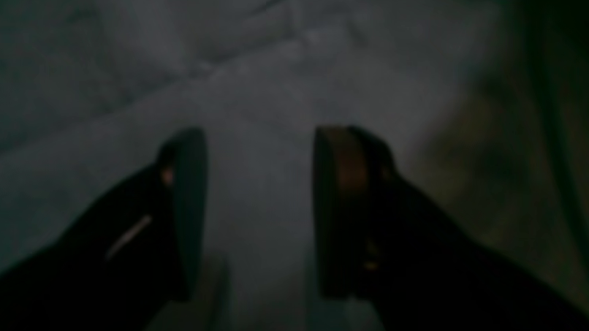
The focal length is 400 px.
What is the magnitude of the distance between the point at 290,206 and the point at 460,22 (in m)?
0.091

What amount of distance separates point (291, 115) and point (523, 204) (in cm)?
9.1

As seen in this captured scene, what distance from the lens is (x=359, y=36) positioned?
154mm

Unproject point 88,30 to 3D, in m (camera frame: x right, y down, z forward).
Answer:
(-0.087, -0.057, 0.167)

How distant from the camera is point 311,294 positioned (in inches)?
6.07

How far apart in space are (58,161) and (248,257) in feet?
0.306

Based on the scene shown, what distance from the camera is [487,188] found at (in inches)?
5.80

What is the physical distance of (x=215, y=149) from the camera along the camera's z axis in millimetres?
160

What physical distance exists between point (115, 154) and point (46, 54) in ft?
0.176

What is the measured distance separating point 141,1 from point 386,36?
0.326ft

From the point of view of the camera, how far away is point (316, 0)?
0.513 feet

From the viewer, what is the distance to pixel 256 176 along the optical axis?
15.8 cm

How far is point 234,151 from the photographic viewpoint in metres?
0.159

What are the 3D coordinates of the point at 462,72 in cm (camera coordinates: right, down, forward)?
(6.0, -3.3, 15.0)

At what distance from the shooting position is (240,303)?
0.157m

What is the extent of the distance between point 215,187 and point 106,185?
0.049 meters

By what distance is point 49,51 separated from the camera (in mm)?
169

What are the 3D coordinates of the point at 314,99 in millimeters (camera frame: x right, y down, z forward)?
(7, -25, 155)
